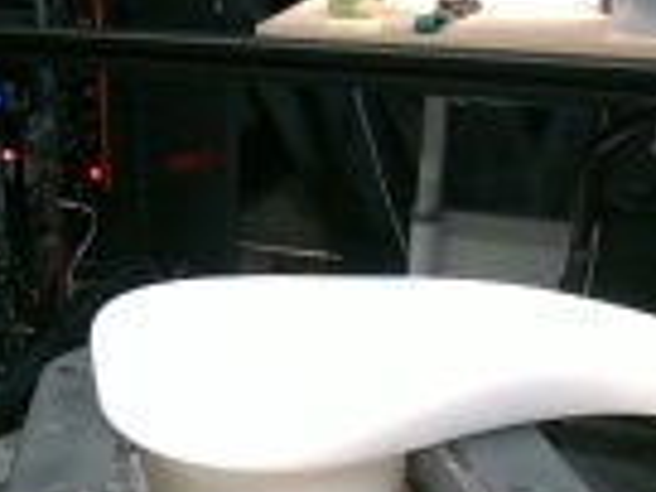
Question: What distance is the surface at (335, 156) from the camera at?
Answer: 6.1 ft

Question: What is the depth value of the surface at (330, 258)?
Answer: 6.5 ft

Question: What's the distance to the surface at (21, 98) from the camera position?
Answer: 6.1 ft

